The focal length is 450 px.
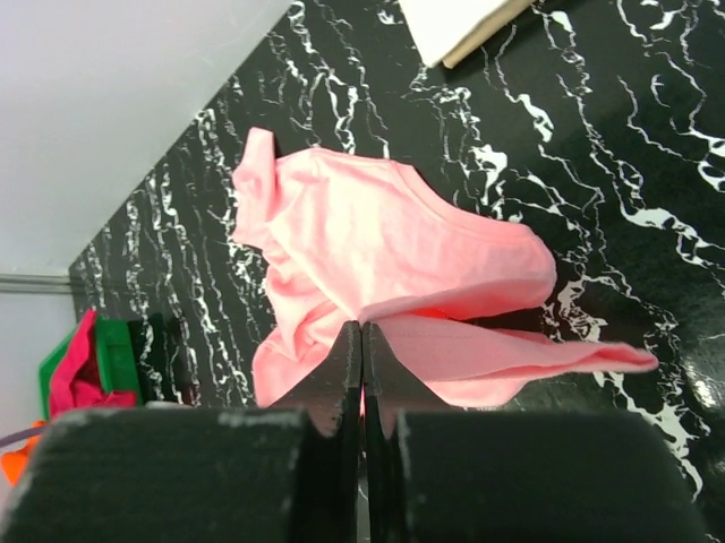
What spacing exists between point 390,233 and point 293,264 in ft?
0.425

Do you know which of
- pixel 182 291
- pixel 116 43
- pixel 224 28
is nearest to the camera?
pixel 116 43

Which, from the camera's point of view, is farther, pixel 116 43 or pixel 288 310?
pixel 116 43

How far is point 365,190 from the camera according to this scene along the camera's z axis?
1.591 feet

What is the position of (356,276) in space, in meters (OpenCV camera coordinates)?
(-0.012, 0.000, 0.474)

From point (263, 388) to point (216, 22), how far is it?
0.466 meters

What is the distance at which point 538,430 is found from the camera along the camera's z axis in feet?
0.109

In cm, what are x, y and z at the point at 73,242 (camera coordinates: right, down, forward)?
(-57.4, -6.6, 85.7)

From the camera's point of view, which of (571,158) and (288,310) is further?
(288,310)

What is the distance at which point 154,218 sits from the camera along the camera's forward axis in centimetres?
73.8

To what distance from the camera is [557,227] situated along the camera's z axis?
14.54 inches

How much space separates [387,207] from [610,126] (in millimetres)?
213

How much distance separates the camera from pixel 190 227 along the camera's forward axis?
2.215 ft

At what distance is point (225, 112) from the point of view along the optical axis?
64.6 centimetres

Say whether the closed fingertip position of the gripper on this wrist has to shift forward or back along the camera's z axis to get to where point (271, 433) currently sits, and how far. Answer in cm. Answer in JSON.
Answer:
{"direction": "back", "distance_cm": 11.6}

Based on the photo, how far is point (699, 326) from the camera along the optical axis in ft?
1.016

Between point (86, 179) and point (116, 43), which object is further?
point (86, 179)

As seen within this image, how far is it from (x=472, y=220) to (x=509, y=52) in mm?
157

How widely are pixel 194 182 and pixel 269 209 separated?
0.642 feet

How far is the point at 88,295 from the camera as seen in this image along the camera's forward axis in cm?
85.8

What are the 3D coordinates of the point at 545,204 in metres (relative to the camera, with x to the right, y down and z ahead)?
(0.152, -0.062, 0.376)

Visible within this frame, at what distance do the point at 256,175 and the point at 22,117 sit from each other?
32.3 cm

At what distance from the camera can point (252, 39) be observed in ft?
1.984

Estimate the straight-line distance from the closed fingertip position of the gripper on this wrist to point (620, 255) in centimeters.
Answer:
27.8

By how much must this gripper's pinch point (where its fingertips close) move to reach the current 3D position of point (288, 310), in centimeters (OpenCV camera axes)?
(-8.6, 1.9, 34.7)

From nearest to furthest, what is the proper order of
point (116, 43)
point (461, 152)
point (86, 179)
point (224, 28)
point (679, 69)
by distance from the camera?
point (679, 69) < point (461, 152) < point (116, 43) < point (224, 28) < point (86, 179)

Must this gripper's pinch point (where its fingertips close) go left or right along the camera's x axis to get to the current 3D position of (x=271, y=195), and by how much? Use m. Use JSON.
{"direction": "left", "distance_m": 0.119}
